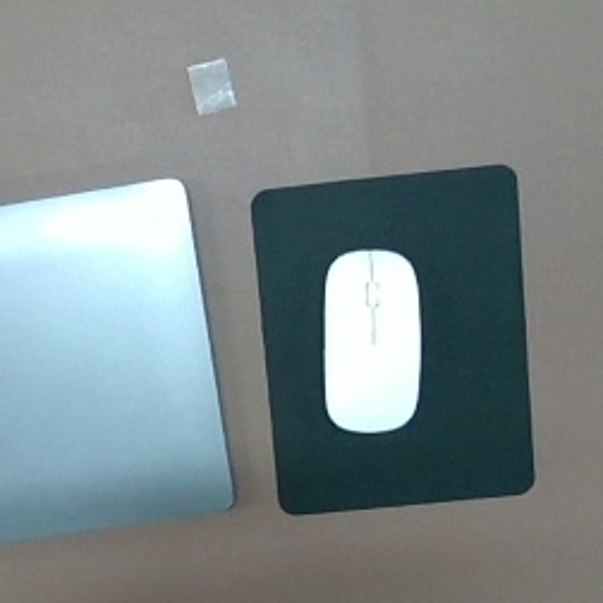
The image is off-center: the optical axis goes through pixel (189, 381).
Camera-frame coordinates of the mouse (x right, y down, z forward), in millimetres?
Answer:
(112, -59, 576)
